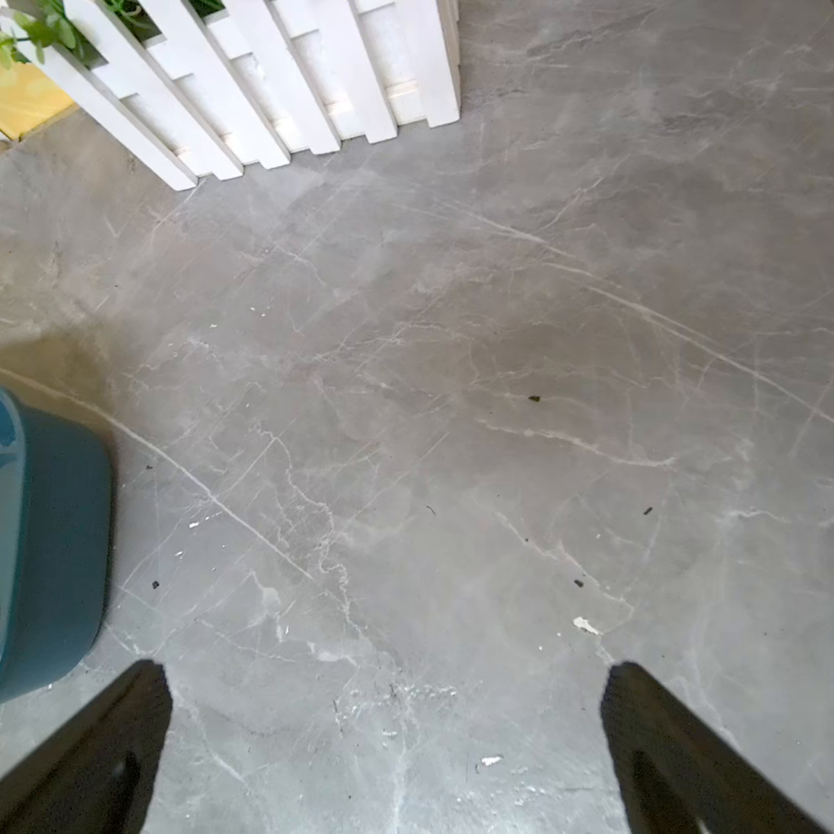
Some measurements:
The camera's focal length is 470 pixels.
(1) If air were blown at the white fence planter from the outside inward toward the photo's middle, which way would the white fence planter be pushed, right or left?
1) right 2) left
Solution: 1
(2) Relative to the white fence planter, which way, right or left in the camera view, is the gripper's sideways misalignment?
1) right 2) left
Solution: 1
